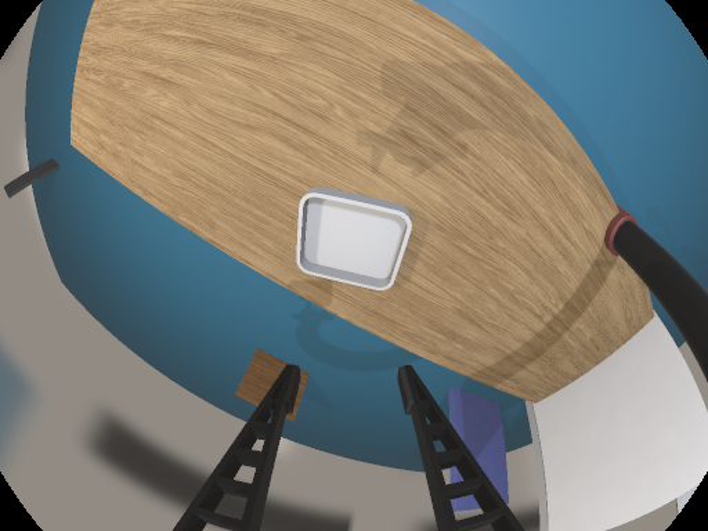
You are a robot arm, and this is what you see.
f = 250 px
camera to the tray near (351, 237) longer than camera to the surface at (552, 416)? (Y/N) N
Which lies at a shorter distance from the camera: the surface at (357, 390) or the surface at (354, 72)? The nearer one is the surface at (354, 72).
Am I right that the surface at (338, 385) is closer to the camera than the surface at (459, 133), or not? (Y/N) N
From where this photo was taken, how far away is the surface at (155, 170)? Depth: 395 millimetres.
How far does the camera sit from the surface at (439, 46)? Estimated at 230 millimetres.
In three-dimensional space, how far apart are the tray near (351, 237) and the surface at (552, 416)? It's about 930 millimetres.
